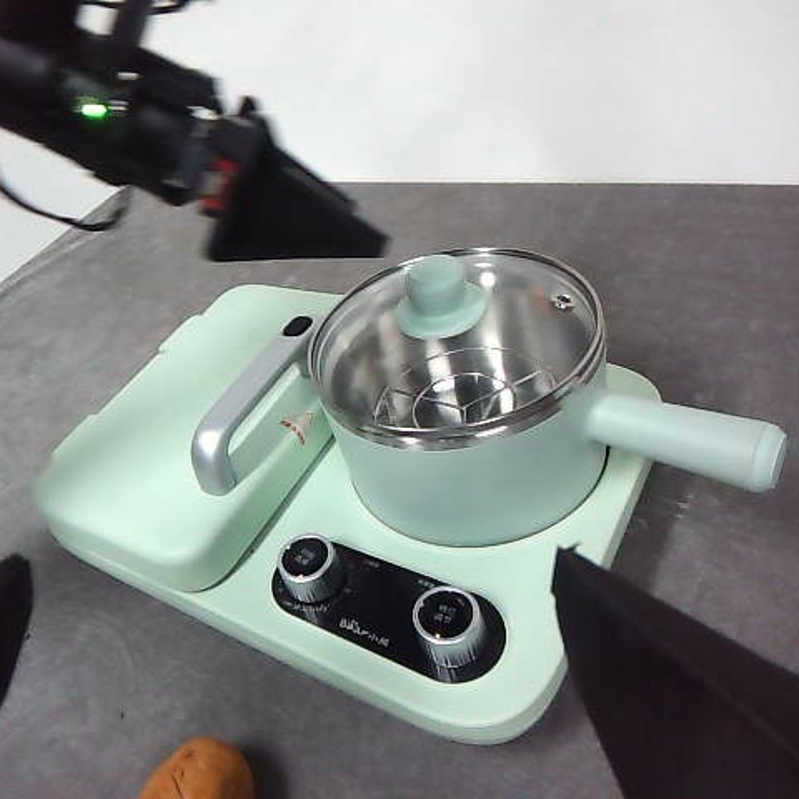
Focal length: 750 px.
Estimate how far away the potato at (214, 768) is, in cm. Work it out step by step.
Physical size ~ 4.6 cm
Opposite edges: (157, 768), (248, 768)
Size in pixels = 248 - 157 = 91 px
Distance = focal length * physical size / size in pixels = 750 * 4.6 / 91 = 37.9 cm
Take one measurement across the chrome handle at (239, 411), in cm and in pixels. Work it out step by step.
Physical size ~ 12.0 cm
Opposite edges: (200, 485), (287, 324)
Size in pixels = sqrt((287 - 200)**2 + (485 - 324)**2) = 183 px
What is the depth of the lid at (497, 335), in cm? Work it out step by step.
Physical size ~ 15.2 cm
Opposite edges: (317, 385), (600, 307)
Size in pixels = sqrt((600 - 317)**2 + (385 - 307)**2) = 294 px
Distance = focal length * physical size / size in pixels = 750 * 15.2 / 294 = 38.8 cm
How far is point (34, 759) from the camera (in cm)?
45.4
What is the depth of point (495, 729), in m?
0.343
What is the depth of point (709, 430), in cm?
34.2
